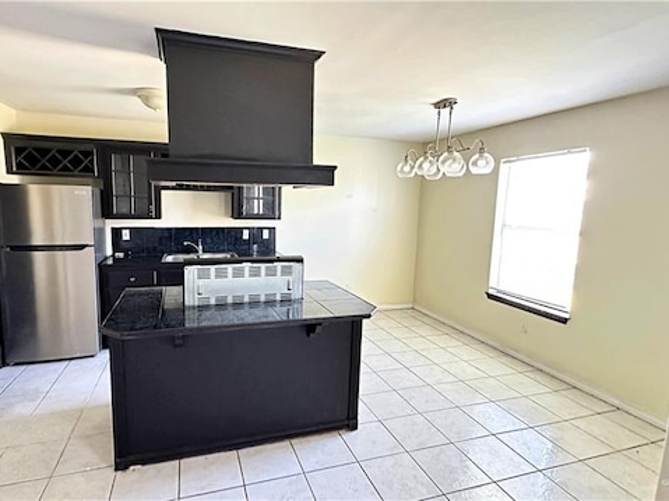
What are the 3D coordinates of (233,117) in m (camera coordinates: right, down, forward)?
(-0.58, -0.75, 2.08)

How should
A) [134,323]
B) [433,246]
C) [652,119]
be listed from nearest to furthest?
[134,323] < [652,119] < [433,246]

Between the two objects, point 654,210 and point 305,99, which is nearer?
point 305,99

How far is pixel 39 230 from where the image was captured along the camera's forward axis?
120 inches

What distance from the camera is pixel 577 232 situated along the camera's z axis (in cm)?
347

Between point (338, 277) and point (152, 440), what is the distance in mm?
3330

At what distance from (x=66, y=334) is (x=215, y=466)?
2.20m

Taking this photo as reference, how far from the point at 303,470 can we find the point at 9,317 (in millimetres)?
2945

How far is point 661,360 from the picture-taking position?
2894 mm

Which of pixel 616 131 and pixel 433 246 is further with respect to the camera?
pixel 433 246

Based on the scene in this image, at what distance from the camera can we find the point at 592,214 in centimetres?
331

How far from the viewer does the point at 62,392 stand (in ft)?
8.95

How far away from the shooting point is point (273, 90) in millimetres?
2153

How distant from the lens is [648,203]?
9.71ft

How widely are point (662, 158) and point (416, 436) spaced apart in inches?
101

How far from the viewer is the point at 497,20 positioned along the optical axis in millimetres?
1819

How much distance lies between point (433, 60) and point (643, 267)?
2.18m

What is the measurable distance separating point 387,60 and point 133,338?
2.13 m

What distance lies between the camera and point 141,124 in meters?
3.94

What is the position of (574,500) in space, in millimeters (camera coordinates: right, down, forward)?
(1238, 1308, 2114)

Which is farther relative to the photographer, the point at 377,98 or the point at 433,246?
the point at 433,246

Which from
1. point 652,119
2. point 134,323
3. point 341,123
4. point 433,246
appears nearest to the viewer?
point 134,323

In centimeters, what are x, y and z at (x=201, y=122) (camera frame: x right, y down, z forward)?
(-75, -72, 202)
